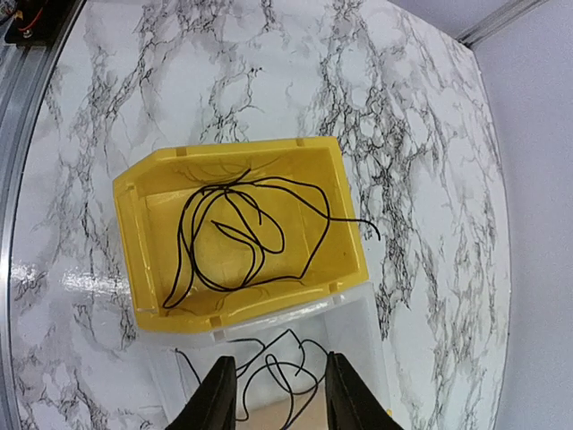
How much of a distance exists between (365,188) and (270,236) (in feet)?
0.423

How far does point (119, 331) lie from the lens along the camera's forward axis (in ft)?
0.748

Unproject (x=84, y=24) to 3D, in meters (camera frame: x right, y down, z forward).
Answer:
(-0.218, -0.210, 0.253)

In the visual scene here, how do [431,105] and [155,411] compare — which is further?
[431,105]

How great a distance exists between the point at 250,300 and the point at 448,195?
1.108 feet

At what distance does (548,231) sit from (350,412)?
56.7 centimetres

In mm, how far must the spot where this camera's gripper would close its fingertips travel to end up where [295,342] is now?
201

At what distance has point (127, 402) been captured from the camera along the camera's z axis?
0.217 metres

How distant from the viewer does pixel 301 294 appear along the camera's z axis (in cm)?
21.1

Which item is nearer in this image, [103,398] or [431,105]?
[103,398]

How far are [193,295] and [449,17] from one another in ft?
2.404

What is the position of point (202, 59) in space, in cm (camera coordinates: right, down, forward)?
(-8.2, -16.4, 29.7)

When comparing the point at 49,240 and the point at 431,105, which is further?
the point at 431,105

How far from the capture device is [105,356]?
0.219m

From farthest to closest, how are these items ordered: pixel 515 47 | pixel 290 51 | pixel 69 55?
pixel 515 47 > pixel 290 51 > pixel 69 55

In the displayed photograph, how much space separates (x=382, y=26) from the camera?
420 mm

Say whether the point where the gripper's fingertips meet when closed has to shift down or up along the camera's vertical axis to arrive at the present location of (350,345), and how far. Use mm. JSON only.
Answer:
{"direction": "down", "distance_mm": 66}

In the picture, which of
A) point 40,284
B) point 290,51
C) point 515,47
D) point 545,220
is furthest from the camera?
point 515,47

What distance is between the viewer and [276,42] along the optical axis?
0.336 meters

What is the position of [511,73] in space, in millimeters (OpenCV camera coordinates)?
(482, -289, 468)

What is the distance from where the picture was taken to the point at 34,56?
22.9 centimetres

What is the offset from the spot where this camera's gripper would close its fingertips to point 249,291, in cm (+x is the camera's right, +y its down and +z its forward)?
(-2.4, 0.9, 13.8)

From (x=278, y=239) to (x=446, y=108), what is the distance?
36.7 centimetres

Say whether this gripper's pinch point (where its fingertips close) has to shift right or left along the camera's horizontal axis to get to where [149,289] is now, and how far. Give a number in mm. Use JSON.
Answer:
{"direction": "left", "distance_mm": 96}

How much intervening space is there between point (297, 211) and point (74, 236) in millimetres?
211

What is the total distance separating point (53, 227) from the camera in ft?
0.722

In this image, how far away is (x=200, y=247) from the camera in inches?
10.43
